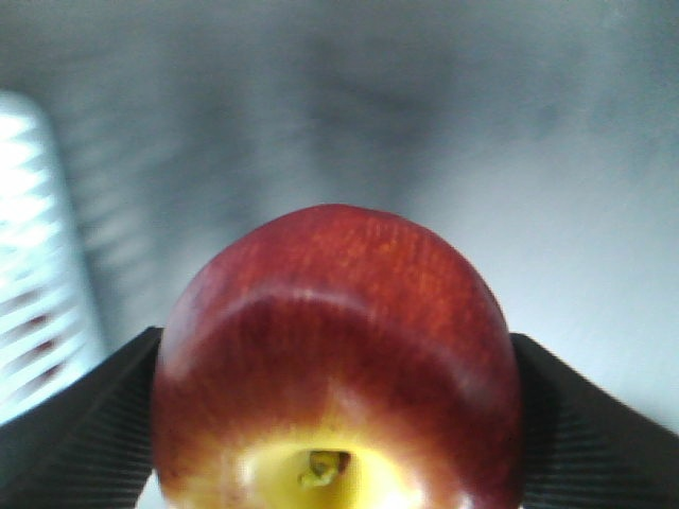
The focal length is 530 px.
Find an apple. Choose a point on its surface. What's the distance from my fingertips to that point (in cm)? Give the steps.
Where the fingertips would meet: at (338, 368), depth ≈ 12.0 cm
Apple: at (337, 373), depth ≈ 7.9 cm
Forward = object depth − fingertip depth = 7.9 − 12.0 = -4.1 cm
Right of the fingertips ≈ 0.0 cm
Down from the fingertips ≈ -1.0 cm
Straight-line distance = √(forward² + right² + down²) = √((-4.1)² + 0.0² + (-1.0)²) = 4.2 cm
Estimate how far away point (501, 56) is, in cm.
27.5
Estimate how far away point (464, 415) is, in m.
0.08
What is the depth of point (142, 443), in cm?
9.8
